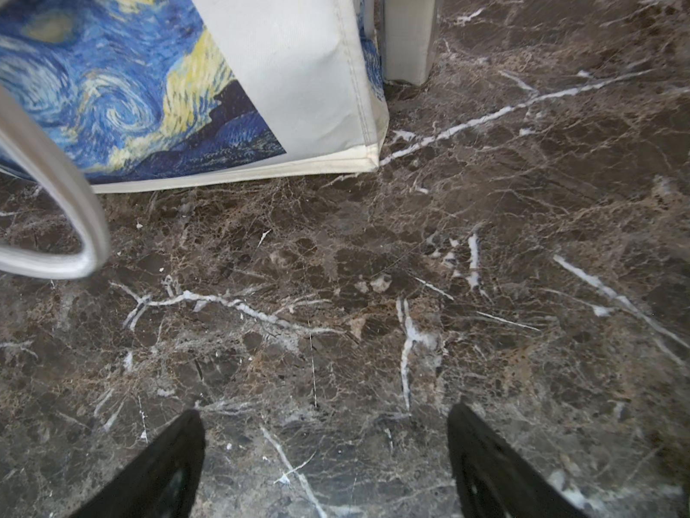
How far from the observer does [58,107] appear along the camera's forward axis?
0.150 m

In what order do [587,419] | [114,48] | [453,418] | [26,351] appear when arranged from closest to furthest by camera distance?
[453,418], [114,48], [587,419], [26,351]

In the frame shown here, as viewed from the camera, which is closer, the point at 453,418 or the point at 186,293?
the point at 453,418

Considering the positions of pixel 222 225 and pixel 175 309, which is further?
pixel 222 225

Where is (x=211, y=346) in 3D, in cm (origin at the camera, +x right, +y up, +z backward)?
(-10.8, -6.6, -22.6)

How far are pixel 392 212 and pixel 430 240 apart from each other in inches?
1.48

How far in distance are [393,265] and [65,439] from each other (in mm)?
299

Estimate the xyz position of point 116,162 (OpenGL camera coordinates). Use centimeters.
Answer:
(-15.7, 6.2, -18.6)

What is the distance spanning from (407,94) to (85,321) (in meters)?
0.360

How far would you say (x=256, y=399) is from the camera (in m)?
0.211

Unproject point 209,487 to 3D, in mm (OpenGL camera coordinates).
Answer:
(-96, -150, -198)

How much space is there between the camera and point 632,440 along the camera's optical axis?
183 millimetres

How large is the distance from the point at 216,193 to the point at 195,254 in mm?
60

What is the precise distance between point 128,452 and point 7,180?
353mm

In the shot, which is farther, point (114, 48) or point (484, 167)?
point (484, 167)

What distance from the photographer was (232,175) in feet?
0.845

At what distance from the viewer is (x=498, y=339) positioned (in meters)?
0.208

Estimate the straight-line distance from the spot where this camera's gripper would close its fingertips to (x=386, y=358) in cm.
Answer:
12.3

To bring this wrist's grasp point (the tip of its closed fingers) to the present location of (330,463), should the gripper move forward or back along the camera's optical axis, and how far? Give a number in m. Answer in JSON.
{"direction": "forward", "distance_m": 0.100}

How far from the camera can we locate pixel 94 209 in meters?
0.127

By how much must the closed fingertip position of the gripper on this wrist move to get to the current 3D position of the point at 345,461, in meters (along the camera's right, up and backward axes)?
(0.006, -0.076, -0.100)

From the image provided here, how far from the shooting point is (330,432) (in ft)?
0.659

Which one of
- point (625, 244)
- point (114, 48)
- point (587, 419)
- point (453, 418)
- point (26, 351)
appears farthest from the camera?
point (26, 351)

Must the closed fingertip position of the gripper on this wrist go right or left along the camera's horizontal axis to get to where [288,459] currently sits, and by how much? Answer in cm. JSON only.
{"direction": "left", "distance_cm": 3.3}

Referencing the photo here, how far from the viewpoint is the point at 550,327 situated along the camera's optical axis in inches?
8.10

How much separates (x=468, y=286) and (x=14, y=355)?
1.342 ft

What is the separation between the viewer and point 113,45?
133 millimetres
